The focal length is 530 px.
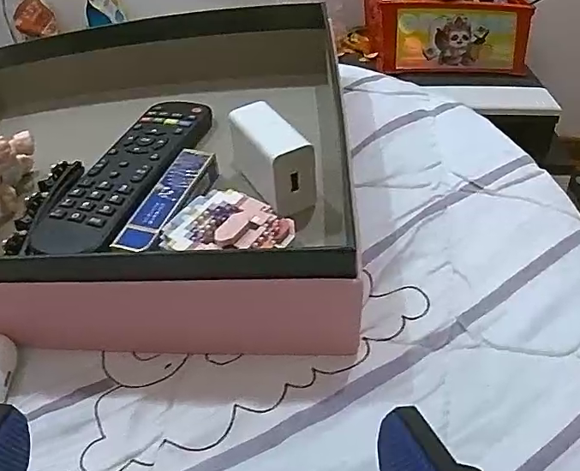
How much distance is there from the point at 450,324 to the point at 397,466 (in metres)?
0.125

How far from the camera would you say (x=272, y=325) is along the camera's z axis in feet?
0.662

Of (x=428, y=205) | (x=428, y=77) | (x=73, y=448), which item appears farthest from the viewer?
(x=428, y=77)

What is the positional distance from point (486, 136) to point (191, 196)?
0.605 ft

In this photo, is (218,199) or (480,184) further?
(480,184)

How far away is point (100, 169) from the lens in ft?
0.928

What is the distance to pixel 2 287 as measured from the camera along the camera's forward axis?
19.2 cm

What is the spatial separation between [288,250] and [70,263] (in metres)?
0.081

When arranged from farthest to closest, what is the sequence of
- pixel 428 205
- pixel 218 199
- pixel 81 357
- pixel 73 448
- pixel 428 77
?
1. pixel 428 77
2. pixel 428 205
3. pixel 218 199
4. pixel 81 357
5. pixel 73 448

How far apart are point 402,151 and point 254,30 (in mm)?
137

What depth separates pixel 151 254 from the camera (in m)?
0.181

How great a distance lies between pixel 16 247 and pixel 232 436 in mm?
153

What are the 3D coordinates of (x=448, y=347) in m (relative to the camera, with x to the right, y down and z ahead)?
(0.067, 0.045, 0.211)

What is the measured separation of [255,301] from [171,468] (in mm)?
71

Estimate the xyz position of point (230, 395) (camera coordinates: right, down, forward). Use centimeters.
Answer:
(-2.3, 6.3, 20.2)

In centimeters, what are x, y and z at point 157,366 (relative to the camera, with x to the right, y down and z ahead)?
(-5.5, 5.5, 21.4)

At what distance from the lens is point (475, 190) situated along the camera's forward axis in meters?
0.278

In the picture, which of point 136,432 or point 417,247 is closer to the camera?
point 136,432

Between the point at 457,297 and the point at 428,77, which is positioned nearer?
the point at 457,297

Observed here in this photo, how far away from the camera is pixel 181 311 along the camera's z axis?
0.197m

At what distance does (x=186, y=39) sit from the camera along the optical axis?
0.356 m

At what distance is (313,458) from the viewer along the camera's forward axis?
0.592ft

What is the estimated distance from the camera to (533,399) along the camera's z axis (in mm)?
190
